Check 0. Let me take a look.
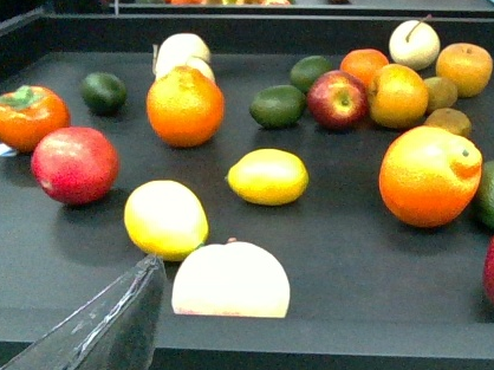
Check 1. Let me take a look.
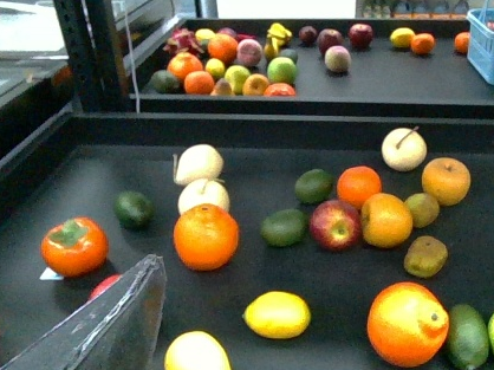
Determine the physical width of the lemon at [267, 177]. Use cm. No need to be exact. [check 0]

6 cm

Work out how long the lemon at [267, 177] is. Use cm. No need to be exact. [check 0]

9 cm

